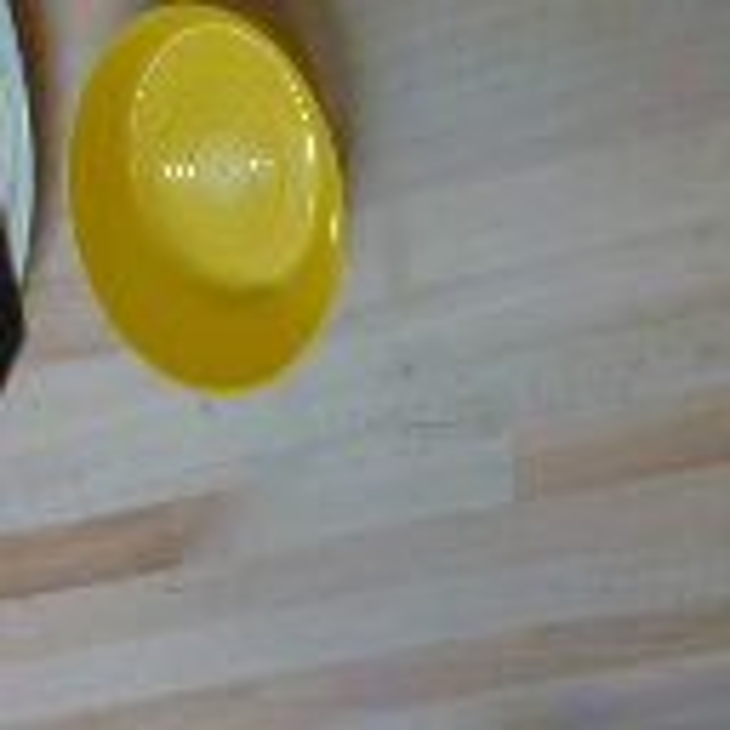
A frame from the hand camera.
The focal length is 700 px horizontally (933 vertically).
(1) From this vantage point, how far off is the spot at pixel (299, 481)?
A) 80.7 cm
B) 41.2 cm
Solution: B
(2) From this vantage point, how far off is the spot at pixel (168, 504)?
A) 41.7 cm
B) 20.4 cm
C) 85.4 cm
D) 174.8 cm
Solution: A
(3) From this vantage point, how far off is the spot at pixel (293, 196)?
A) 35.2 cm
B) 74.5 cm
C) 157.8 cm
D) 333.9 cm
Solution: A
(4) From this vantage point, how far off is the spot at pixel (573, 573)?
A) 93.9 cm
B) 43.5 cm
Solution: B
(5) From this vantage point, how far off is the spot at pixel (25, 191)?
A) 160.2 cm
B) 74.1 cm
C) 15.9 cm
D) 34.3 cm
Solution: D
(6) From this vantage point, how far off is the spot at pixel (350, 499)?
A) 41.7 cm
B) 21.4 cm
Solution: A
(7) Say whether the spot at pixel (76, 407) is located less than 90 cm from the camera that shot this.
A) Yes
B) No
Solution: A
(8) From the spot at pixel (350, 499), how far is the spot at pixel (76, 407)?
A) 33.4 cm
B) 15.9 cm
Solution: B
